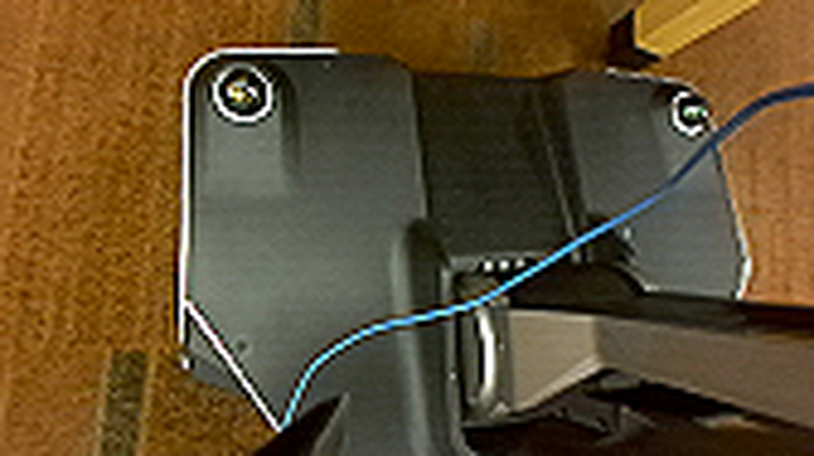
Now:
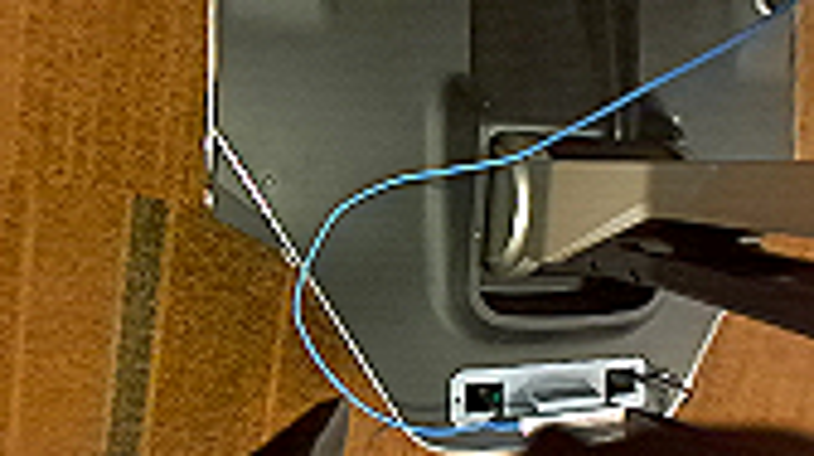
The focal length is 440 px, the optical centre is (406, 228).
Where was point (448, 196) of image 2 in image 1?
[419, 341]
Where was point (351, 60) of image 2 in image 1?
[315, 221]
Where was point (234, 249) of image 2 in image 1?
[216, 396]
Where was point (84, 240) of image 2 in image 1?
[59, 404]
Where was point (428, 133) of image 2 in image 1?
[394, 279]
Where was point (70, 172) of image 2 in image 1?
[48, 336]
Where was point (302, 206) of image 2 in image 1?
[277, 366]
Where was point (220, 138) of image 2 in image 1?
[191, 307]
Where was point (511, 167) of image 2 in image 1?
[474, 312]
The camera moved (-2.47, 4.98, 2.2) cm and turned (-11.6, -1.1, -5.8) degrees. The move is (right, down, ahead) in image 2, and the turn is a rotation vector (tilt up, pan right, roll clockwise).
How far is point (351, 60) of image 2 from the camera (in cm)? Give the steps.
Match in image 1: (315, 221)
Lens distortion: small
Corrected for the turn = (315, 221) rotated by (11.6, 1.1, 5.8) degrees = (327, 122)
Parallax in y = 122 - 60 = 62 px
Pixels from centre = 122 - 228 = -106 px
Depth = (focal length · move down - pixels from centre · move ahead) / parallax = (440 · 4.98 - (-106) · 2.2) / 62 = (2191.2 - (-233.2)) / 62 = 2424.4 / 62 = 39.1 cm
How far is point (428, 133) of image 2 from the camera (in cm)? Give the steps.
Match in image 1: (394, 279)
Lens distortion: small
Corrected for the turn = (394, 279) rotated by (11.6, 1.1, 5.8) degrees = (402, 189)
Parallax in y = 189 - 133 = 56 px
Pixels from centre = 189 - 228 = -39 px
Depth = (focal length · move down - pixels from centre · move ahead) / parallax = (440 · 4.98 - (-39) · 2.2) / 56 = (2191.2 - (-85.8)) / 56 = 2277 / 56 = 40.7 cm
